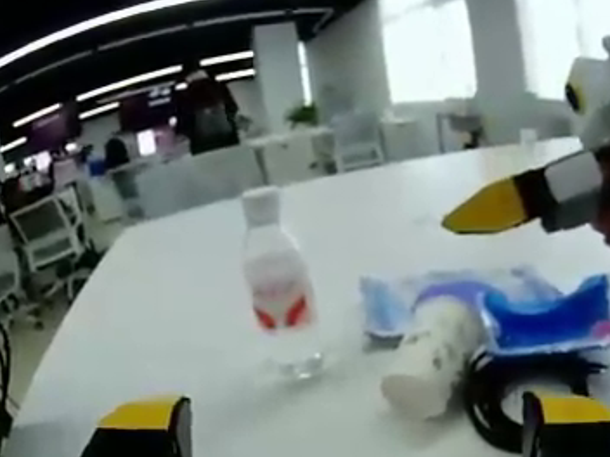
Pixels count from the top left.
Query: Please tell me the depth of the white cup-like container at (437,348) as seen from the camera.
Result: The white cup-like container at (437,348) sits about 26.0 cm away.
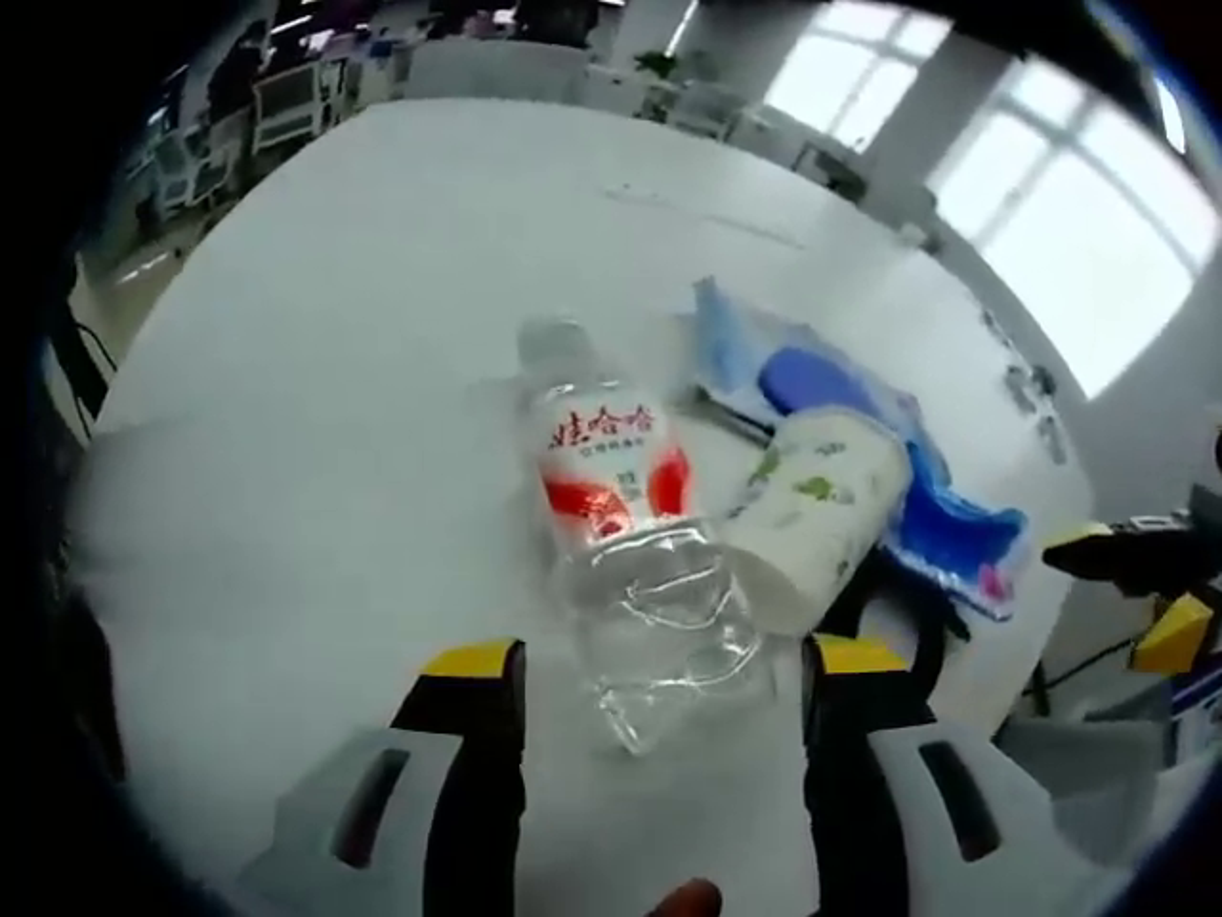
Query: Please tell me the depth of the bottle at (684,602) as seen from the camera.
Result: The bottle at (684,602) sits about 11.7 cm away.
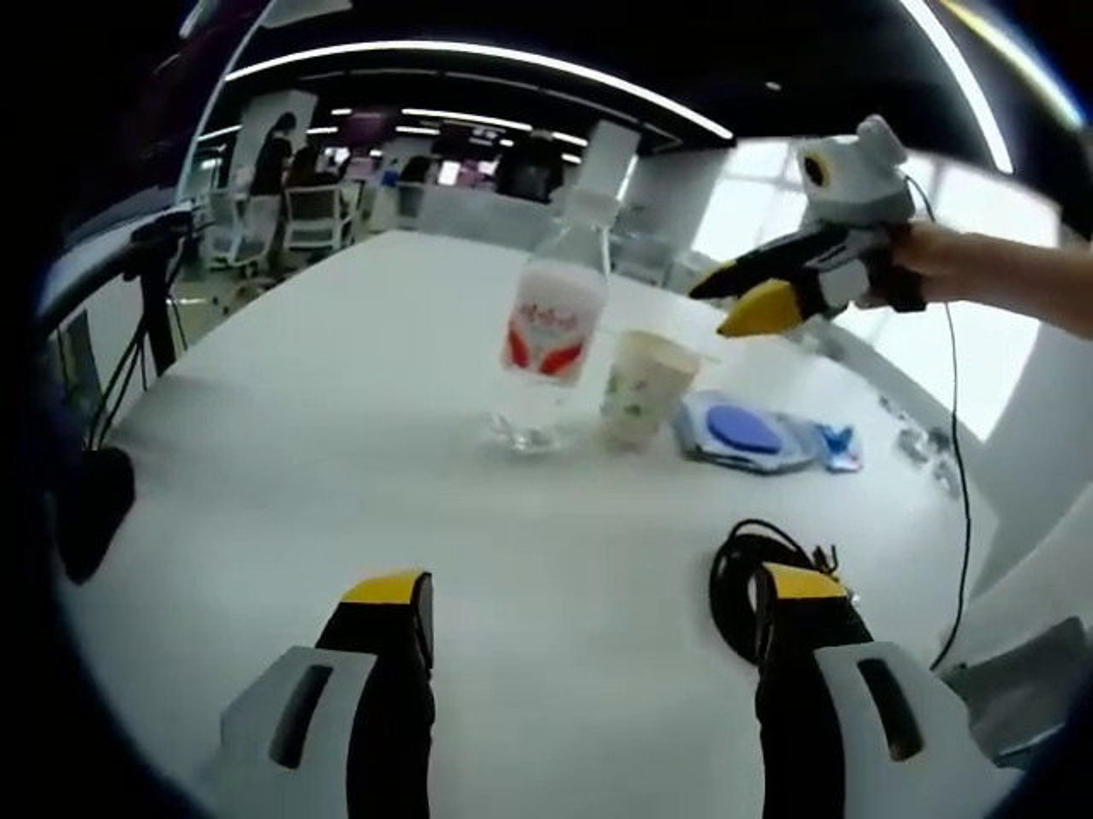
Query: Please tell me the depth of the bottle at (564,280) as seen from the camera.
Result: The bottle at (564,280) sits about 18.9 cm away.
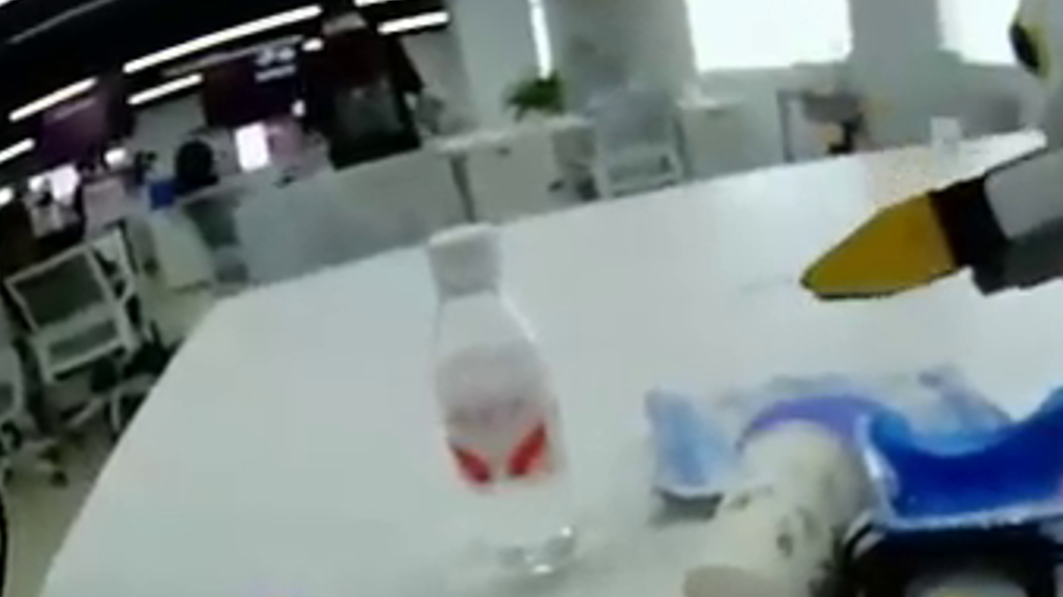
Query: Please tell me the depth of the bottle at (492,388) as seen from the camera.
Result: The bottle at (492,388) sits about 28.9 cm away.
